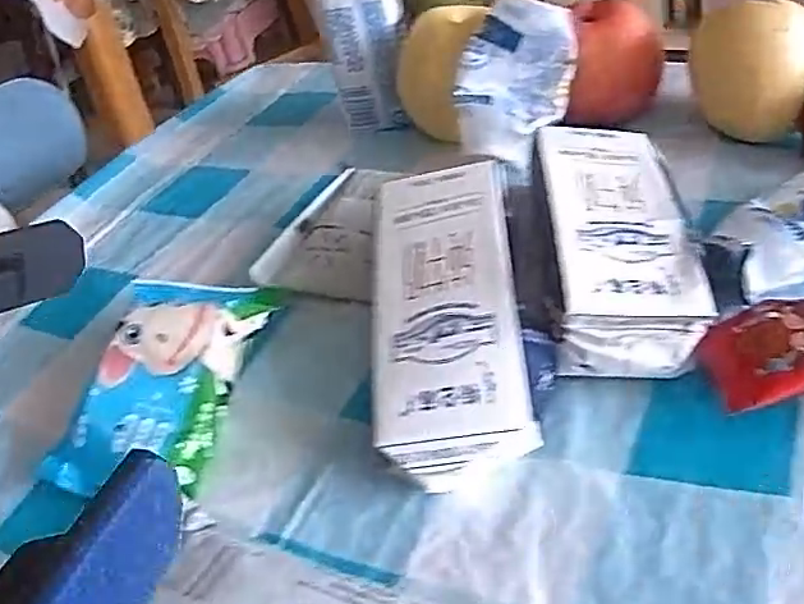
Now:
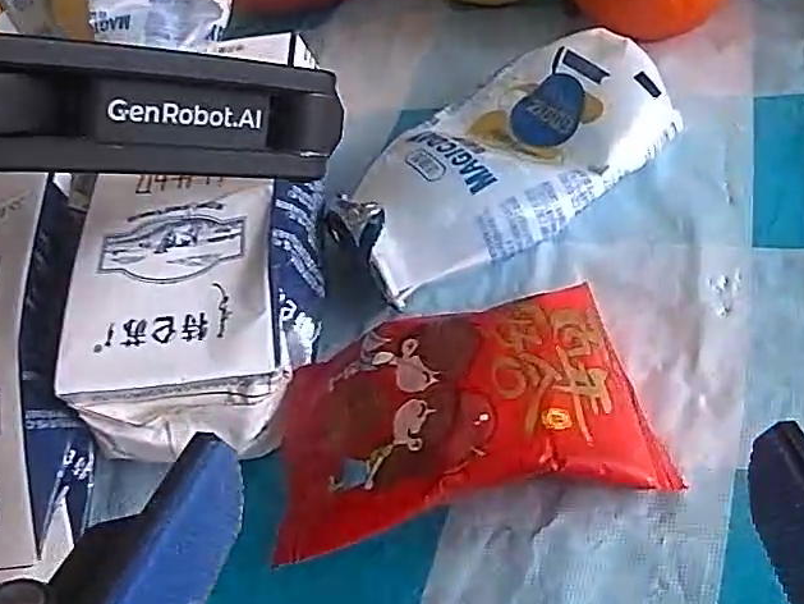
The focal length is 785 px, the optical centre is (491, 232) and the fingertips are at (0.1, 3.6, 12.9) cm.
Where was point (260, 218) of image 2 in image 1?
[681, 235]
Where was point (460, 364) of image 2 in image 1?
out of view
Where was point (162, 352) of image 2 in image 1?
[639, 299]
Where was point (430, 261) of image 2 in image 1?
[773, 276]
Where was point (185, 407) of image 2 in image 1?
[647, 335]
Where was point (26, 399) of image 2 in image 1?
[520, 321]
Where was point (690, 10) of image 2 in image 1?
out of view
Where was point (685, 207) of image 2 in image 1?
out of view
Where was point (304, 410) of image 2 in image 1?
[721, 342]
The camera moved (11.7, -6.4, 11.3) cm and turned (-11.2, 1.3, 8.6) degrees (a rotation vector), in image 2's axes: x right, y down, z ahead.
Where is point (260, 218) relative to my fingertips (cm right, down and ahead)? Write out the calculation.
Match in image 1: (681, 235)
Lens distortion: small
Corrected for the turn = (681, 235) rotated by (11.2, -1.3, -8.6) degrees = (653, 53)
Parallax in x = 653 - 260 = 393 px
Pixels from centre = 653 - 491 = 162 px
Depth = (focal length * move right - pixels from centre * move ahead) / parallax = (785 * 11.7 - 162 * 11.3) / 393 = (9184.5 - 1830.6) / 393 = 7353.9 / 393 = 18.7 cm
Right of the camera: about -5.7 cm
Down from the camera: about -0.3 cm
From the fingertips = (right, down, depth) - fingertips = (-5.7, -0.3, 18.7) - (0.1, 3.6, 12.9) = (-5.8, -3.9, 5.8) cm
Would closing now pinch that exact spot? no
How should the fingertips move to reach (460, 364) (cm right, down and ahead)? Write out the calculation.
Match in image 1: out of view, so can't triangulate
Depth by eye: about 15.0 cm
Right of the camera = (x - centre x) * depth / focal length = (460 - 491) * 15.0 / 785 = -0.6 cm
Down from the camera = (y - centre y) * depth / focal length = (364 - 232) * 15.0 / 785 = 2.5 cm
From the fingertips = (right, down, depth) - fingertips = (-0.6, 2.5, 15.0) - (0.1, 3.6, 12.9) = (-0.7, -1.1, 2.1) cm
Would closing now pinch that exact spot? no
